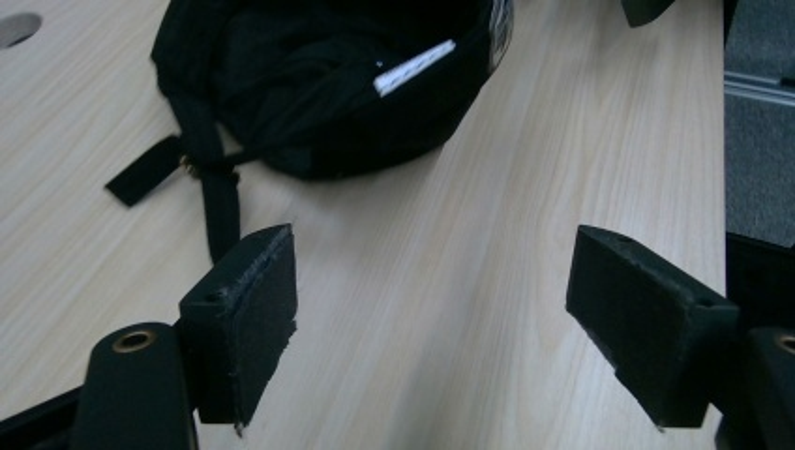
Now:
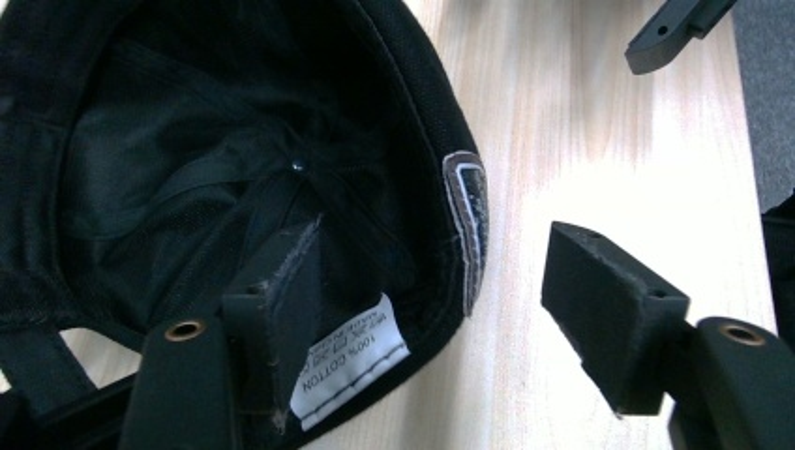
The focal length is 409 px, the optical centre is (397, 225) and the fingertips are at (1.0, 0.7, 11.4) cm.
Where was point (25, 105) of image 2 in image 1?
out of view
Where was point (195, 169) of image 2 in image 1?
[305, 53]
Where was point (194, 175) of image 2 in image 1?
[303, 56]
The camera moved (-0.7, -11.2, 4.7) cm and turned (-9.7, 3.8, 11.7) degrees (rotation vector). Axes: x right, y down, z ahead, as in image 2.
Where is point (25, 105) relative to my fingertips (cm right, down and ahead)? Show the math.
Same point in image 1: out of view, so can't triangulate
Depth: about 17.5 cm
Right of the camera: about -16.1 cm
Down from the camera: about -5.2 cm
Offset = (right, down, depth) - fingertips = (-16.1, -5.2, 17.5) - (1.0, 0.7, 11.4) = (-17.1, -5.9, 6.1) cm
Is that point where the fingertips would close? no
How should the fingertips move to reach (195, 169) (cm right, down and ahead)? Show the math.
Same point in image 1: (305, 53)
Lens distortion: small
With the camera's turn undone = (305, 53) rotated by (9.7, -3.8, -11.7) degrees = (222, -11)
Shift in y = -11 - 169 = -180 px
Pixels from centre = -11 - 225 = -236 px
Depth = (focal length * move down - pixels from centre * move ahead) / shift = (409 * (-11.2) - (-236) * 4.7) / (-180) = (-4580.8 - (-1109.2)) / (-180) = -3471.6 / (-180) = 19.3 cm
Right of the camera = (x - centre x) * depth / focal length = (195 - 397) * 19.3 / 409 = -9.5 cm
Down from the camera = (y - centre y) * depth / focal length = (169 - 225) * 19.3 / 409 = -2.6 cm
Offset = (right, down, depth) - fingertips = (-9.5, -2.6, 19.3) - (1.0, 0.7, 11.4) = (-10.5, -3.3, 7.9) cm
Is that point where the fingertips would close? no
